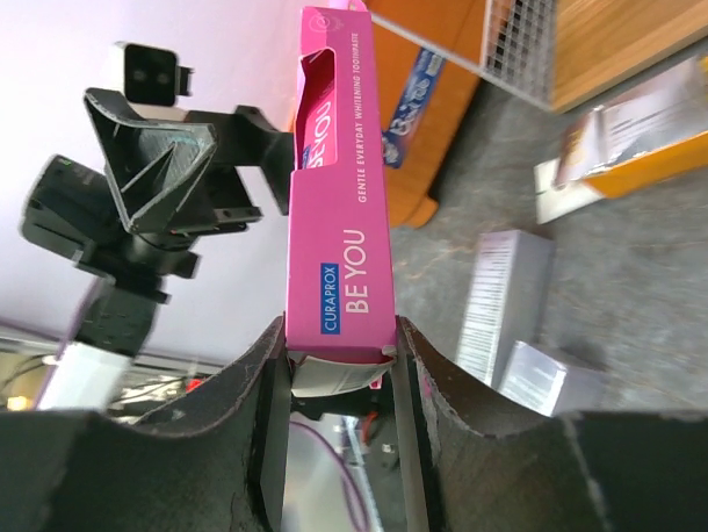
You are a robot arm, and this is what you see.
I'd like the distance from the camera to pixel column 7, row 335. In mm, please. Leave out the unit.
712
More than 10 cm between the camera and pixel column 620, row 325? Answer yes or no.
Yes
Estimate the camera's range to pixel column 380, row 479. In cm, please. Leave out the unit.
48.5
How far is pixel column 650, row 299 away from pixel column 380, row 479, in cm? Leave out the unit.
33.5
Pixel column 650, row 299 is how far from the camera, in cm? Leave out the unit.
27.1
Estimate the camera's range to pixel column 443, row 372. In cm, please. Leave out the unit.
9.7
